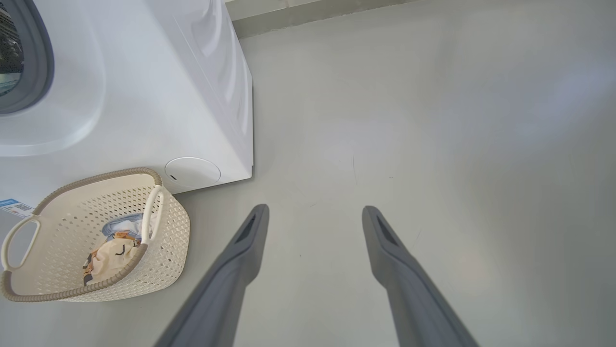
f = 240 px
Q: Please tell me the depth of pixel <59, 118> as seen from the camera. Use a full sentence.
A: Along the camera's viewing axis, pixel <59, 118> is 14.5 inches out.
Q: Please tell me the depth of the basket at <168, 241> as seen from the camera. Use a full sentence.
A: Along the camera's viewing axis, the basket at <168, 241> is 16.4 inches out.
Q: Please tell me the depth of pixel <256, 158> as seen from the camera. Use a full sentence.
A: Along the camera's viewing axis, pixel <256, 158> is 23.4 inches out.
